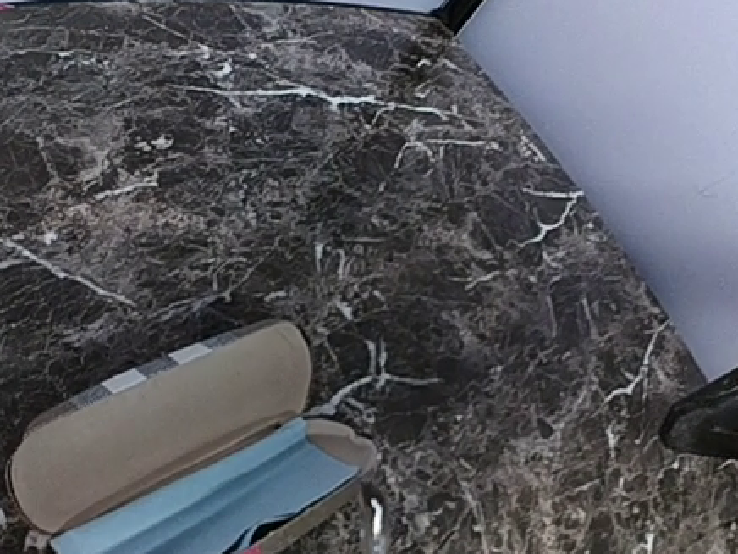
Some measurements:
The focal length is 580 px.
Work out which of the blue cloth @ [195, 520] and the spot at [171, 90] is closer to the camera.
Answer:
The blue cloth @ [195, 520] is closest.
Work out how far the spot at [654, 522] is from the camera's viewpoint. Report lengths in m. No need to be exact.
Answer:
Maybe 0.40 m.
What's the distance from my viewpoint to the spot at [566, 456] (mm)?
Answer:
Depth: 390 mm.
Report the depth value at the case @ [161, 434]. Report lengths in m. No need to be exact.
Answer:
Its depth is about 0.24 m.
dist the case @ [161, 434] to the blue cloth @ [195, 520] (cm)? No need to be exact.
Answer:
Looks like 4 cm.
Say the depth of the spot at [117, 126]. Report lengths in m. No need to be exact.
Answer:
I'd say 0.35 m.
